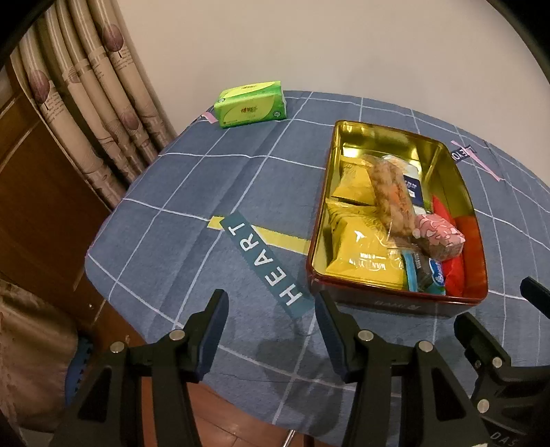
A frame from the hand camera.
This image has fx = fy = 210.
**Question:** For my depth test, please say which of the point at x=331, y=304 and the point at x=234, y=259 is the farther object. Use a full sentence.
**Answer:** Of the pair the point at x=331, y=304 and the point at x=234, y=259, the one farther out is the point at x=234, y=259.

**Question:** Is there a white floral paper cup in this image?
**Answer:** no

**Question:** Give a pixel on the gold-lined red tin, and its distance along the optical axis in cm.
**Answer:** x=385, y=135, 26 centimeters

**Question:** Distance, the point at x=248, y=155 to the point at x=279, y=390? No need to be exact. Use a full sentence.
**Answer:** The vector from the point at x=248, y=155 to the point at x=279, y=390 has a length of 31 centimeters.

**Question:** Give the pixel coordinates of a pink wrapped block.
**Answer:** x=438, y=235

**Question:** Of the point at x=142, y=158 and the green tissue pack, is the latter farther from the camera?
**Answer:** no

